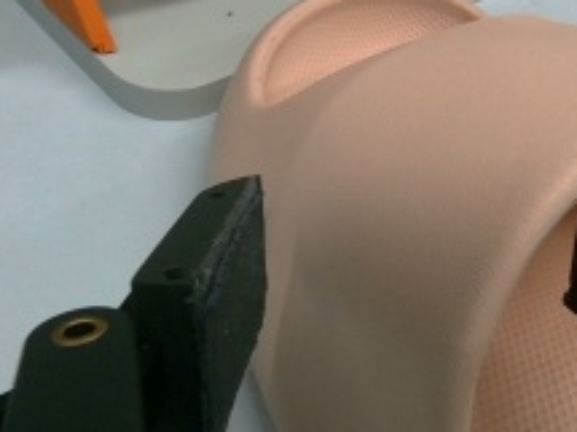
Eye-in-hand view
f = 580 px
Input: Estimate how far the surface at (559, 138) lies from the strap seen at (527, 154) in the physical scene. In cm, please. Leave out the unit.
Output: 0.5
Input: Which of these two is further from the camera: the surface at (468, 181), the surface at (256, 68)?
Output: surface at (256, 68)
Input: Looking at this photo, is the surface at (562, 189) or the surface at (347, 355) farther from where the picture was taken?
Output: surface at (347, 355)
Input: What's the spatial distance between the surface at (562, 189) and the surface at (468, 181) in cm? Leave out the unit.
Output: 1.6
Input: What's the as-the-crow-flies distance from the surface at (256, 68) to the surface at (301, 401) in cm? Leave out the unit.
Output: 9.1
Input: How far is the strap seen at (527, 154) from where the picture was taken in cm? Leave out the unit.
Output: 7.9
